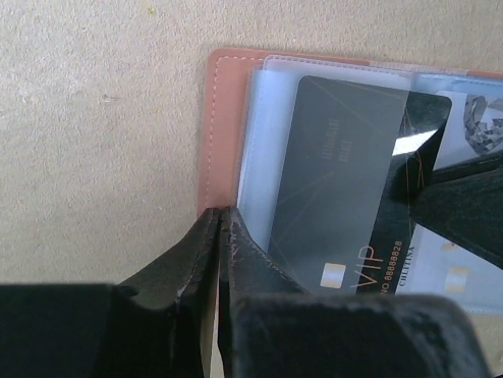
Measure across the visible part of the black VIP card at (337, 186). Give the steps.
True size ≈ 4.7 cm
Edge pixels: (282, 176), (407, 199)
Size in pixels = √((407 - 282)² + (199 - 176)²) = 127 px
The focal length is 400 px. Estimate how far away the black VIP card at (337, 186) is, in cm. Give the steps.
Depth = focal length × true size / size in pixels = 400 × 4.7 / 127 = 14.8 cm
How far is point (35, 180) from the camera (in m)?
0.141
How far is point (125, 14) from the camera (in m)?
0.132
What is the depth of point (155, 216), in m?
0.151
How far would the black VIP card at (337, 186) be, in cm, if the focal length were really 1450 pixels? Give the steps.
Depth = focal length × true size / size in pixels = 1450 × 4.7 / 127 = 53.7 cm
